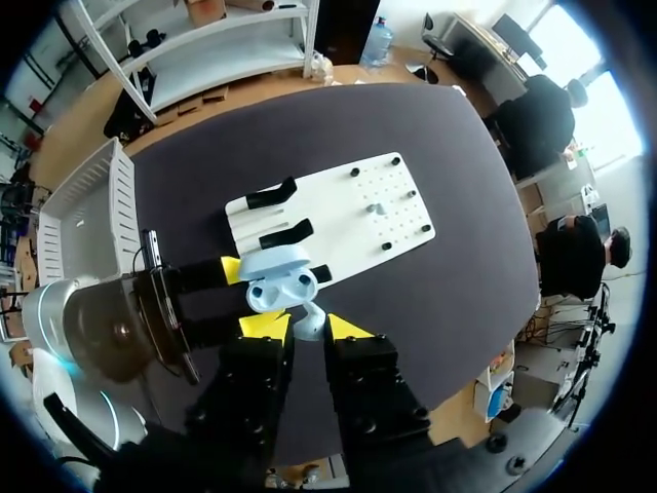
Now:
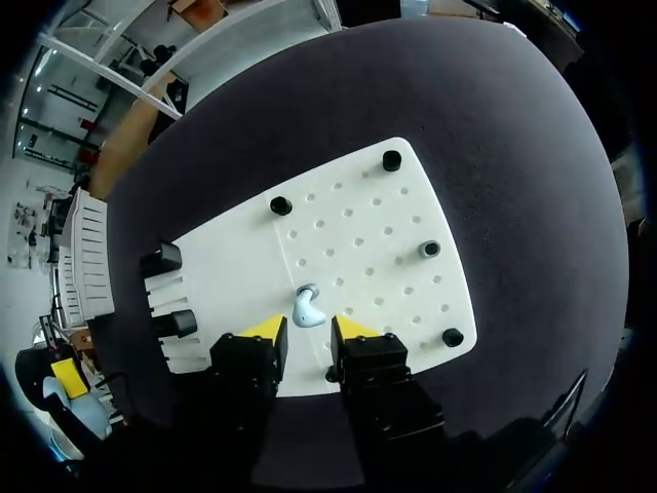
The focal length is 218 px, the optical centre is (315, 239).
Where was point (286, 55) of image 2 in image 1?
[334, 92]
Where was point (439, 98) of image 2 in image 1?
[411, 136]
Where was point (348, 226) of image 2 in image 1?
[381, 184]
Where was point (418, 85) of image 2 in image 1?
[402, 129]
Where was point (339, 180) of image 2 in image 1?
[375, 165]
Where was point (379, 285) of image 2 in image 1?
[395, 207]
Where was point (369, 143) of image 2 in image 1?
[383, 152]
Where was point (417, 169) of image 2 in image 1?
[404, 166]
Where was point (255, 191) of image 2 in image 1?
[333, 165]
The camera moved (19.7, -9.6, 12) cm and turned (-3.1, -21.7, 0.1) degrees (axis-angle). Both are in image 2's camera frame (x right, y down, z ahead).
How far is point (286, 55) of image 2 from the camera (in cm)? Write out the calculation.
Match in image 1: (334, 92)
Lens distortion: too large to triangulate
Estimated depth ~ 18.3 cm
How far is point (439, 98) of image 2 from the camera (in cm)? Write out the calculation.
Match in image 1: (411, 136)
Lens distortion: too large to triangulate
Estimated depth ~ 13.4 cm
